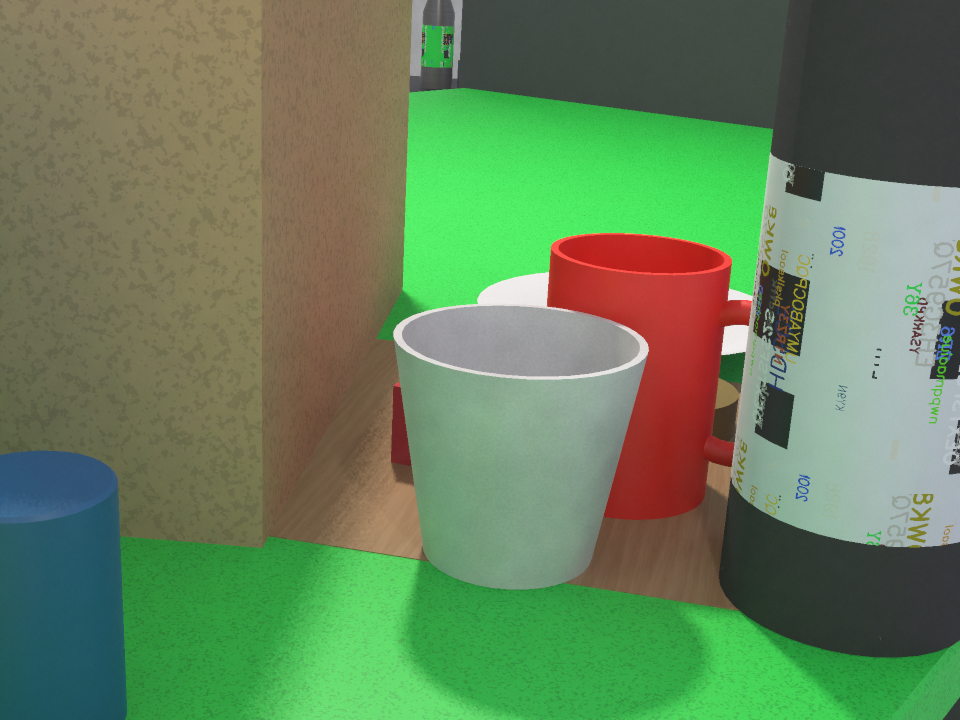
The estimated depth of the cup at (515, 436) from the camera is 416 mm.
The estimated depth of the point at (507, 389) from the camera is 408 mm.
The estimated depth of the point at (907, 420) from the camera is 388 mm.
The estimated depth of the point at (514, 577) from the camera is 442 mm.
